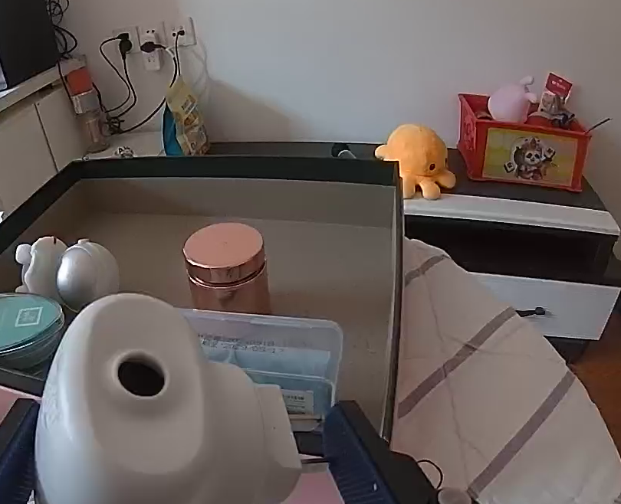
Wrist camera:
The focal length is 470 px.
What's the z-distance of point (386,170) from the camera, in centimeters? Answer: 34.7 cm
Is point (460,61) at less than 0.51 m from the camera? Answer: no
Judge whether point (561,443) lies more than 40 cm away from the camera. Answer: no
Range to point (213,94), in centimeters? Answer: 132.4 cm
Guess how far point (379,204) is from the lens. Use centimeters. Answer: 36.2 cm
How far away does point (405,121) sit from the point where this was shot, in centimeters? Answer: 130.8 cm
